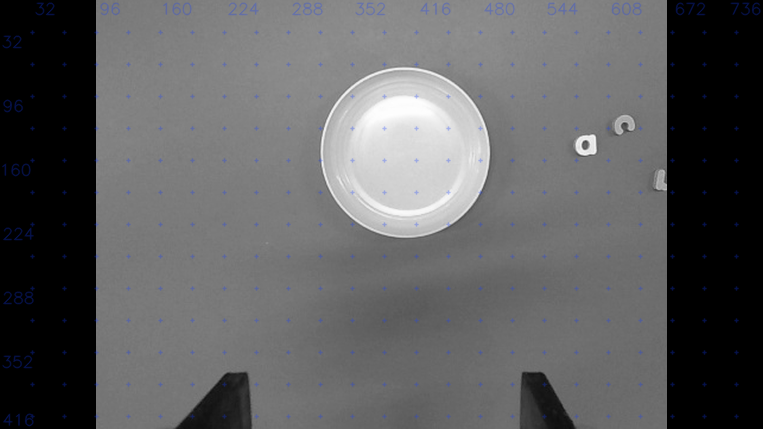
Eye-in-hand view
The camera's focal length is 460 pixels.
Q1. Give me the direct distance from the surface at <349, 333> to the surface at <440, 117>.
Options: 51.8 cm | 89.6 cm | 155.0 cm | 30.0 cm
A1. 30.0 cm

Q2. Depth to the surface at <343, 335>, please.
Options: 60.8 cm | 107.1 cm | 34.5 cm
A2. 60.8 cm

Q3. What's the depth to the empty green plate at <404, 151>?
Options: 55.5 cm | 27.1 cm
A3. 55.5 cm

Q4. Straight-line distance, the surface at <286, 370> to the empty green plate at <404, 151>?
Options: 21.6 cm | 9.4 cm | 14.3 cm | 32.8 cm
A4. 32.8 cm

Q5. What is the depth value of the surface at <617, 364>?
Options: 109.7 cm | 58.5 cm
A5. 58.5 cm

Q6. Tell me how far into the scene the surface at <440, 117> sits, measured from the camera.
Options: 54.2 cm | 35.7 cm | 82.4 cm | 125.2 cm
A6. 54.2 cm

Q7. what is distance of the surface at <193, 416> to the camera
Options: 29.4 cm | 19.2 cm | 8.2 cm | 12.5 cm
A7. 12.5 cm

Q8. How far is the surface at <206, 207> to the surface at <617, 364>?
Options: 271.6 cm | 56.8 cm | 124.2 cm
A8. 56.8 cm

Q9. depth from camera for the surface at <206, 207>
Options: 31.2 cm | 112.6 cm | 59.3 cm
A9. 59.3 cm

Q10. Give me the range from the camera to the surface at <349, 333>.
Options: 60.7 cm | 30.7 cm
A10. 60.7 cm

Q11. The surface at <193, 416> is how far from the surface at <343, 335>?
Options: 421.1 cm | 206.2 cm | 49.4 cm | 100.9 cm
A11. 49.4 cm

